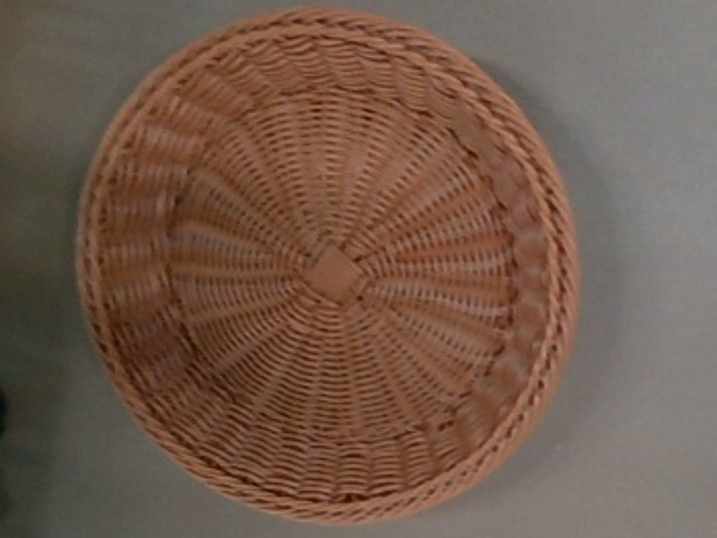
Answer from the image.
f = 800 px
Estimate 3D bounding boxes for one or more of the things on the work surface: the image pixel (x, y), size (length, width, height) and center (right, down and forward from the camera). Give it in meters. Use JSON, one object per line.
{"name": "brown wicker basket", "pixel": [327, 261], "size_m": [0.283, 0.280, 0.061], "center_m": [-0.017, 0.006, 0.486]}

